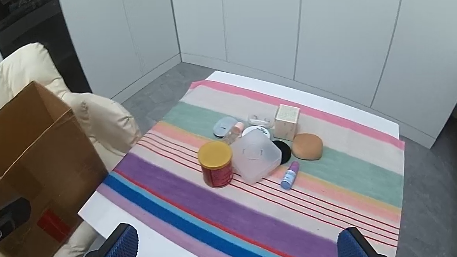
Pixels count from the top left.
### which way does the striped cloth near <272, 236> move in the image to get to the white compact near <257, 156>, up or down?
up

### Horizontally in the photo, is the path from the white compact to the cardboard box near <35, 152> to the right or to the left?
left

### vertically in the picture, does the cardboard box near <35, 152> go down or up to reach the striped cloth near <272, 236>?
down

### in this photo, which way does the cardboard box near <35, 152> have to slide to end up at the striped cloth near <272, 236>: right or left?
right

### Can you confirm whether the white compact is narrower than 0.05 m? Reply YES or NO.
NO

